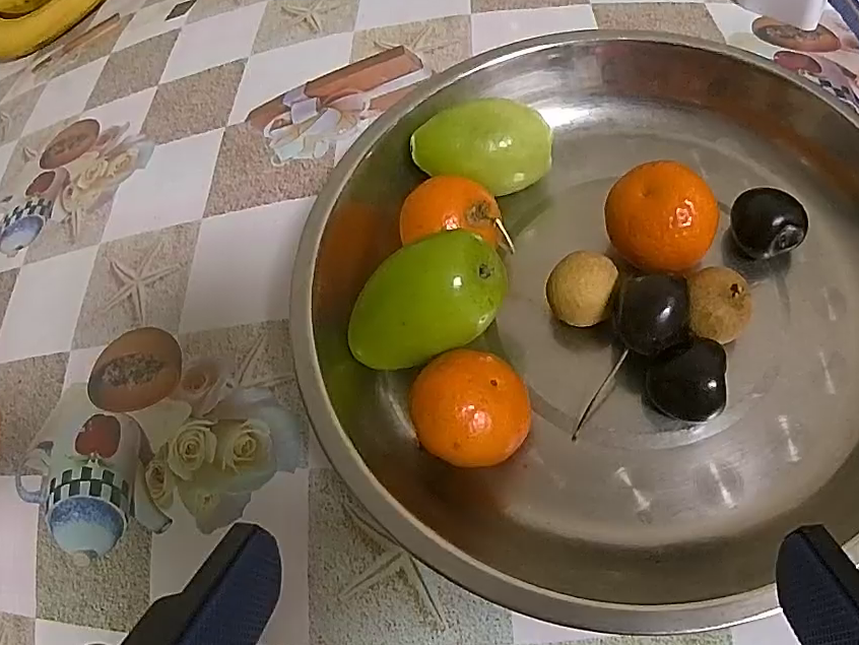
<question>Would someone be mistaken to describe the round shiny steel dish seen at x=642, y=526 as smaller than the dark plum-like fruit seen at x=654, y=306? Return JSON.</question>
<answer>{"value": "yes"}</answer>
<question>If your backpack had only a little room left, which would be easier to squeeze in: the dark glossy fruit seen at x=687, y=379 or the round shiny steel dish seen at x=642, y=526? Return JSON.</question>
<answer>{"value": "the dark glossy fruit"}</answer>
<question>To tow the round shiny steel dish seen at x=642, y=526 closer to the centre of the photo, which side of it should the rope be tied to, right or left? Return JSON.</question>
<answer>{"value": "left"}</answer>
